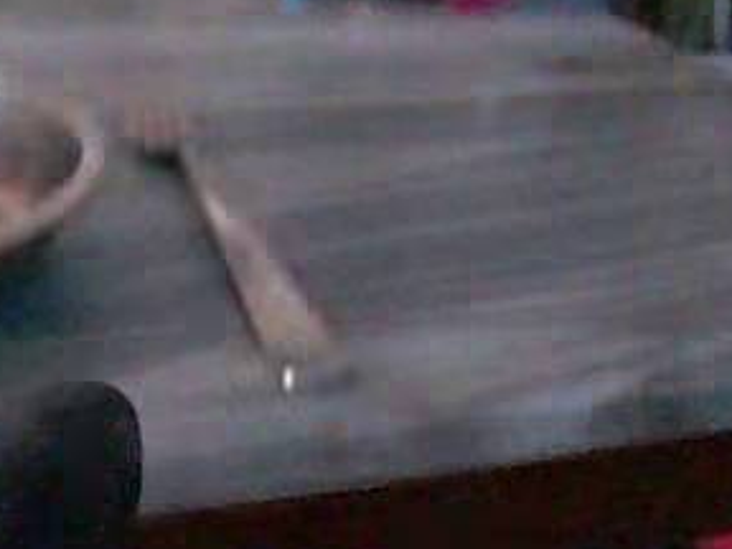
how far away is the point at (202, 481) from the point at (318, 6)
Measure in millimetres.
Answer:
339 mm.
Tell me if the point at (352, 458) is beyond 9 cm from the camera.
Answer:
Yes.
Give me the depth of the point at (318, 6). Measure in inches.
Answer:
19.3 in.
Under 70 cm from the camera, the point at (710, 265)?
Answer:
Yes.
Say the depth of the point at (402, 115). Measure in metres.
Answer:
0.373 m.
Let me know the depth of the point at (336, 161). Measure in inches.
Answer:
12.9 in.
